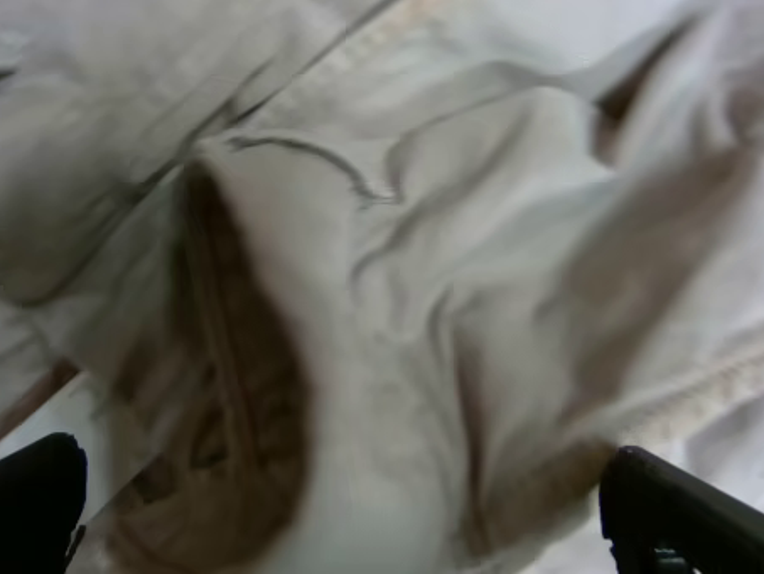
**Question:** Distance between end-effector fingertips and the white printed care label near column 85, row 412? No need to be exact.
**Answer:** It's 10 cm.

**Question:** What left/right and up/down correction puts the cloth near column 437, row 228 dead ahead of the jaws? No need to be exact.
**Answer:** Move 3 cm to the right and 1 cm up to align with the cloth near column 437, row 228.

**Question:** The cloth near column 437, row 228: how far in front of the fingers, along the direction the hand points? No need to be exact.
**Answer:** Something like 8 cm.

